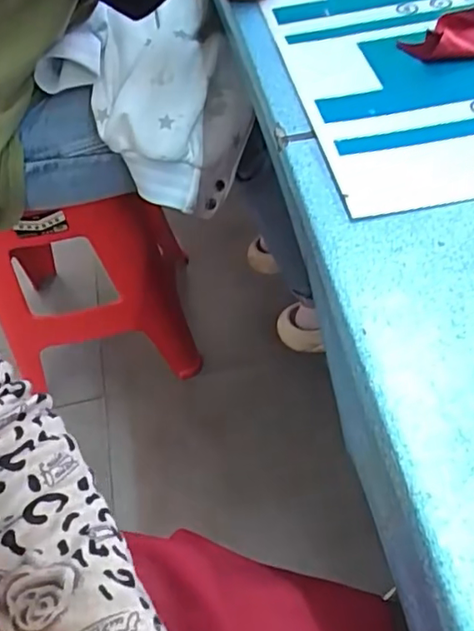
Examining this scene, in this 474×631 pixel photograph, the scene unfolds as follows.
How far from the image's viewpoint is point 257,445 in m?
1.130

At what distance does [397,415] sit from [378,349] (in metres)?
0.043

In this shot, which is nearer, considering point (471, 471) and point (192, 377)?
point (471, 471)

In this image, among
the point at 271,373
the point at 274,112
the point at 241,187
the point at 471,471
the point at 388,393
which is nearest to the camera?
the point at 471,471

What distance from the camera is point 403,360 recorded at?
320 mm

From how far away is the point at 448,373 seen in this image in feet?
1.025

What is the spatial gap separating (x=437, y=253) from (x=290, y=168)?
5.13 inches

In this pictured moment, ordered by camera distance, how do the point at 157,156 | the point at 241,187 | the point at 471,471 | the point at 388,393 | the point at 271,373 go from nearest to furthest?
1. the point at 471,471
2. the point at 388,393
3. the point at 157,156
4. the point at 241,187
5. the point at 271,373

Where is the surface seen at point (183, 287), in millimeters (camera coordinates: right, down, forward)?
(-130, -68, 1401)

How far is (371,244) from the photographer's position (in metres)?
0.377

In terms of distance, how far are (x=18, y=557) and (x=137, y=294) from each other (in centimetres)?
80.6

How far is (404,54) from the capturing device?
19.95 inches

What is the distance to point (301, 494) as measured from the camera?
3.590 ft

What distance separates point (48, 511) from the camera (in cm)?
26.9

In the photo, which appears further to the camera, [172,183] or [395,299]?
[172,183]

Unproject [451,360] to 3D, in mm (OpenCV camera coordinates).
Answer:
(118, 25, 317)

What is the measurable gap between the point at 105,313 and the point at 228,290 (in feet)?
1.412

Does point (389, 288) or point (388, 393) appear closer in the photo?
point (388, 393)

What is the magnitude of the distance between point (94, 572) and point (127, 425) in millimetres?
928

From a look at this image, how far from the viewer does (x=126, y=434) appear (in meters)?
1.156

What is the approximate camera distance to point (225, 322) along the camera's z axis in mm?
1423

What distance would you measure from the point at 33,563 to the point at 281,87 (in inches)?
16.32

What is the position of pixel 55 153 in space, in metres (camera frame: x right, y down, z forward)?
(-0.227, -0.202, 0.720)
